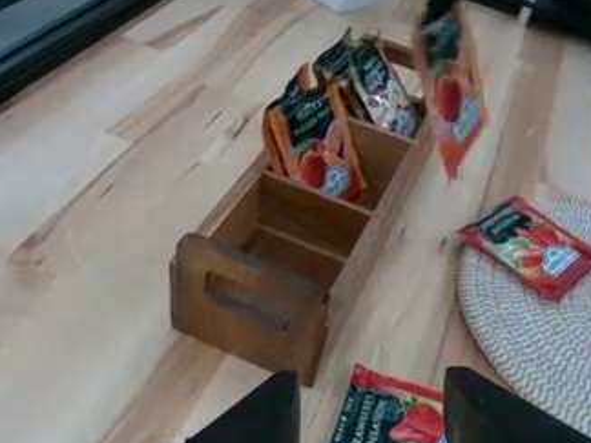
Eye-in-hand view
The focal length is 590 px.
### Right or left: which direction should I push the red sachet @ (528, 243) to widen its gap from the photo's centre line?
right

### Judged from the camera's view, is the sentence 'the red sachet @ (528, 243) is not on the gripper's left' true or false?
true

